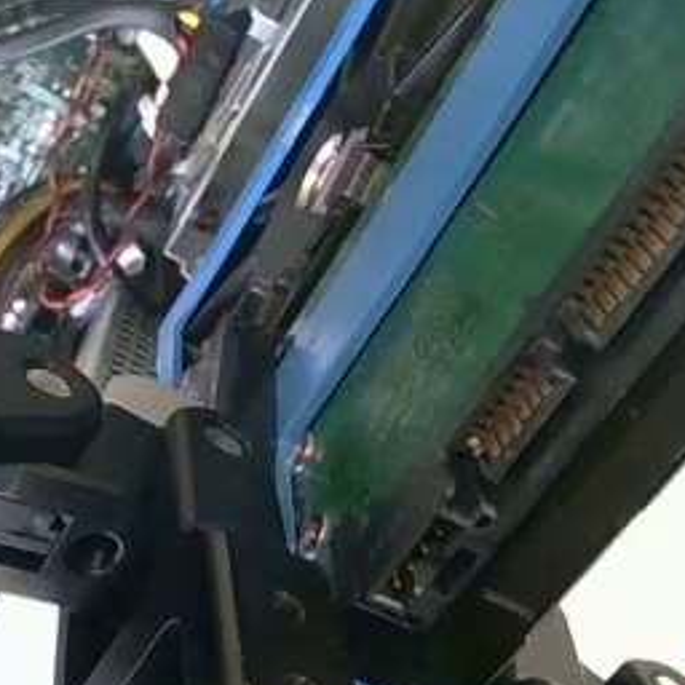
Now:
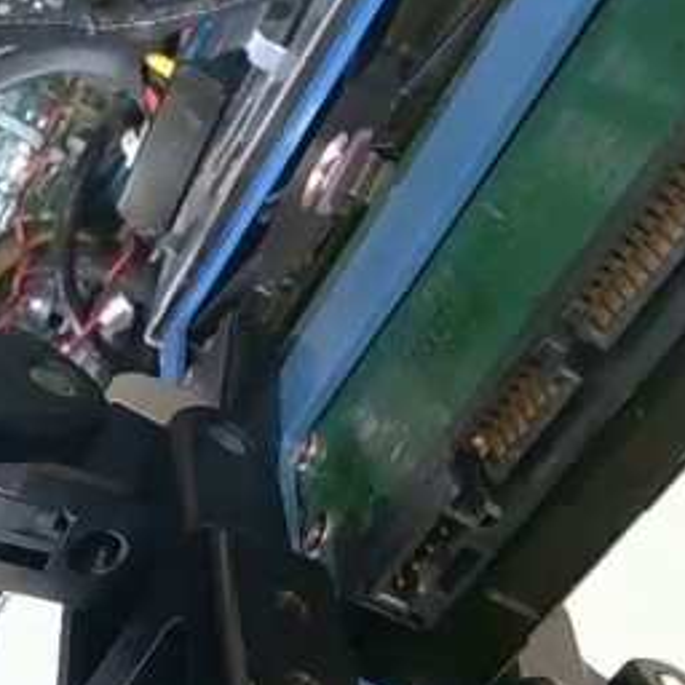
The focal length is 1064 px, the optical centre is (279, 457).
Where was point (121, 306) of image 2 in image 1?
[135, 254]
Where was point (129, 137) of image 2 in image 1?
[145, 102]
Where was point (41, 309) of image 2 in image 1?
[66, 253]
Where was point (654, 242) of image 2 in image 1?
moved
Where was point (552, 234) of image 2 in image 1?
on the gripper
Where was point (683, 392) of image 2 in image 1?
on the gripper
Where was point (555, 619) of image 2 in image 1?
on the gripper
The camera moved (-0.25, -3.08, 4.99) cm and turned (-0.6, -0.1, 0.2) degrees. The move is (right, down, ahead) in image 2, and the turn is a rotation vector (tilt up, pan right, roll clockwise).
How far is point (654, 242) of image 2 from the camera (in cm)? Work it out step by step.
Match in image 1: it moved, so can't triangulate
Depth by eye ≈ 9.2 cm
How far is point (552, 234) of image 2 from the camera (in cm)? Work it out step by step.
Match in image 1: it moves with the camera, so can't triangulate
Depth by eye ≈ 10.2 cm
